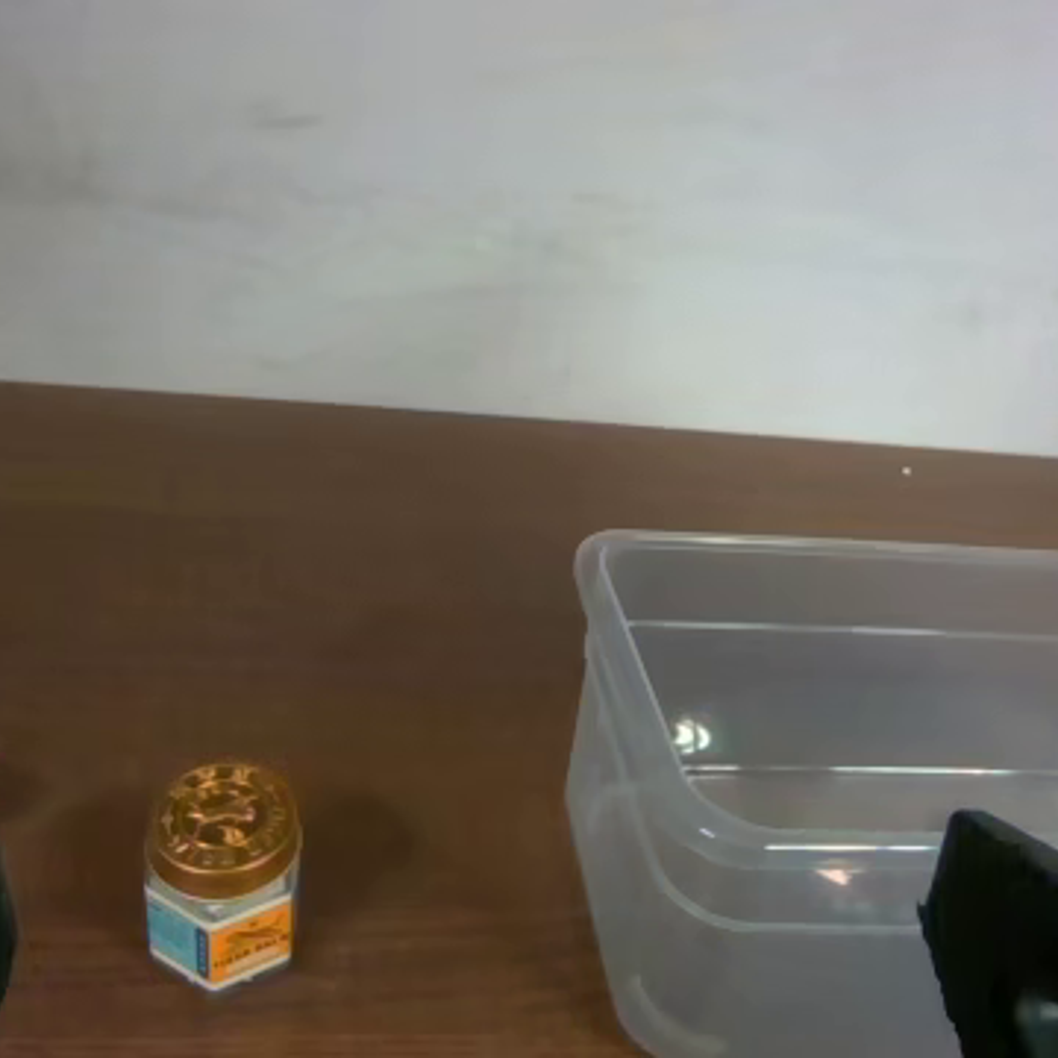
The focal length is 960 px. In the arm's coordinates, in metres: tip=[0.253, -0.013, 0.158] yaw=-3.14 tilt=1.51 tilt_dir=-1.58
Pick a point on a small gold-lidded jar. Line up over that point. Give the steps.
Small gold-lidded jar: pixel (218, 871)
Where the gripper would land: below the image
Gap right in the image ≈ -0.050 m
Gap up in the image ≈ 0.098 m
Image right, in the arm's axes = (cos(yaw), sin(yaw)) = (cos(-3.14), sin(-3.14)) = (-1.000, -0.002)
Image up, in the arm's axes = (-sin(yaw), cos(yaw)) = (0.002, -1.000)
Move = gap right · image right + gap up · image up = -0.050 · (-1.000, -0.002) + 0.098 · (0.002, -1.000) = (0.050, -0.098) m
New position = tip + move = (0.253, -0.013) + (0.050, -0.098) = (0.303, -0.111) m
Distance to move = √(0.050² + (-0.098)²) = 0.110 m
Lined up to begin with (within 0.02 m)? 0.110 ≥ 0.02, so no
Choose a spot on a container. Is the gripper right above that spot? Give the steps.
Container: pixel (947, 562)
Where the gripper would land: below the image
Gap right in the image ≈ 0.172 m
Gap up in the image ≈ 0.215 m
Image right, in the arm's axes = (cos(yaw), sin(yaw)) = (cos(-3.14), sin(-3.14)) = (-1.000, -0.002)
Image up, in the arm's axes = (-sin(yaw), cos(yaw)) = (0.002, -1.000)
Move = gap right · image right + gap up · image up = 0.172 · (-1.000, -0.002) + 0.215 · (0.002, -1.000) = (-0.172, -0.215) m
New position = tip + move = (0.253, -0.013) + (-0.172, -0.215) = (0.081, -0.228) m
Distance to move = √((-0.172)² + (-0.215)²) = 0.275 m
Lined up (within 0.02 m)? 0.275 ≥ 0.02, so no
